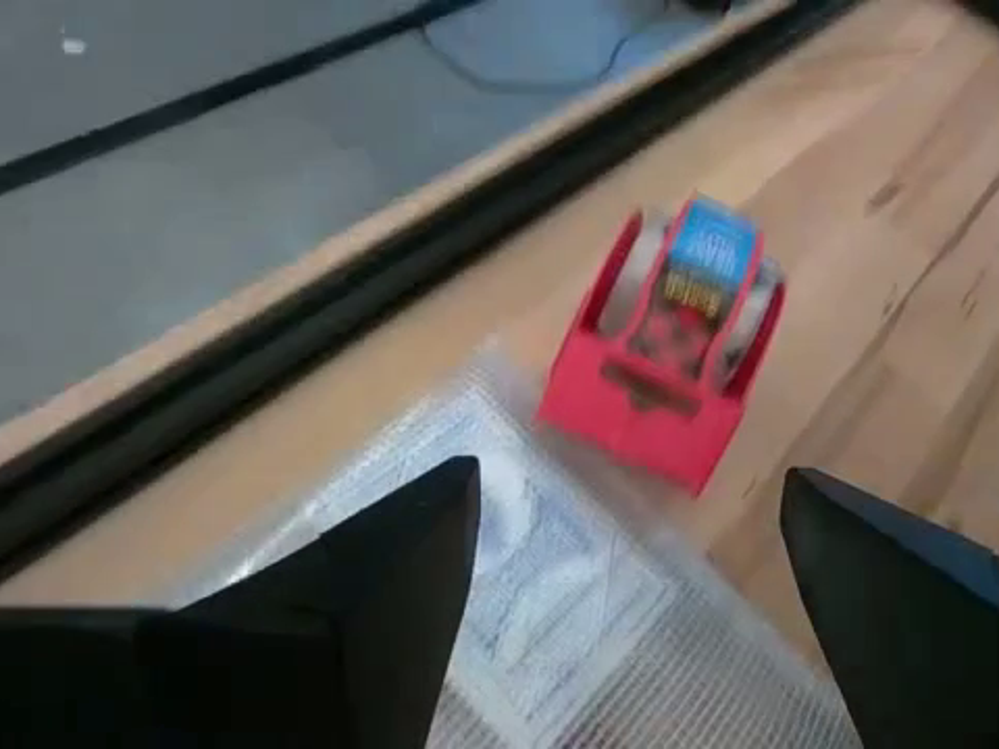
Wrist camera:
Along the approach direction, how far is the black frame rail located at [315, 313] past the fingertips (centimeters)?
12.9 centimeters.
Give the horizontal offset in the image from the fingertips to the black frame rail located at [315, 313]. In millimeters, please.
Left 99 millimeters.
